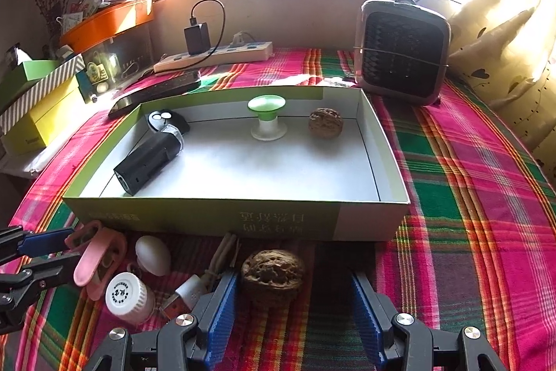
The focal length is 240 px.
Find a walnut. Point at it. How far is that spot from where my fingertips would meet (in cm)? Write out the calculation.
Where the fingertips would meet: at (294, 278), depth ~ 12.9 cm
Walnut: at (325, 122), depth ~ 19.0 cm
Forward = object depth - fingertip depth = 19.0 - 12.9 = 6.1 cm
Right of the fingertips ~ 2.7 cm
Down from the fingertips ~ -11.1 cm
Distance = sqrt(forward**2 + right**2 + down**2) = sqrt(6.1**2 + 2.7**2 + (-11.1)**2) = 13.0 cm
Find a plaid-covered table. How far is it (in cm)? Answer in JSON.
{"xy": [489, 192], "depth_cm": 16.7}
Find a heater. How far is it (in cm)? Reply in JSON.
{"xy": [403, 53], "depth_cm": 21.6}
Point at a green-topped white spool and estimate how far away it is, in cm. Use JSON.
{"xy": [267, 116], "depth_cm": 19.3}
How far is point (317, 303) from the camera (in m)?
0.121
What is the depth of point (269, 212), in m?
0.121
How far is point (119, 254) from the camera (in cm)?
13.2
